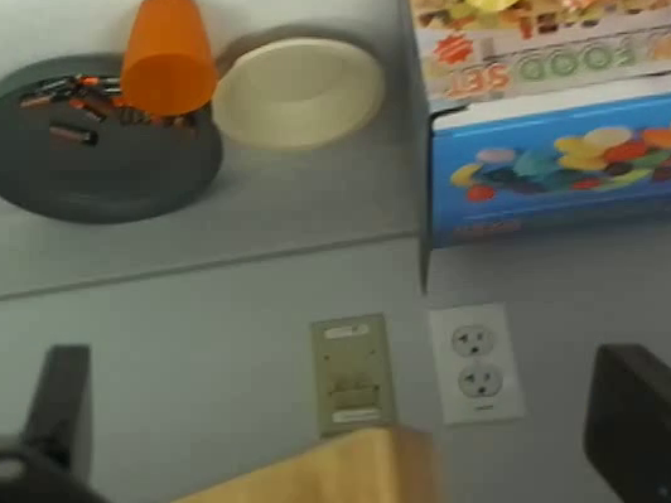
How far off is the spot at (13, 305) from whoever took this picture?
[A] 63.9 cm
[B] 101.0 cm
[B] 101.0 cm

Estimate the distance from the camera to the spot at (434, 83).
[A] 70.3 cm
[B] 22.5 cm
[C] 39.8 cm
[A] 70.3 cm

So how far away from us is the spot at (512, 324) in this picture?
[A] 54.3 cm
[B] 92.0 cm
[B] 92.0 cm

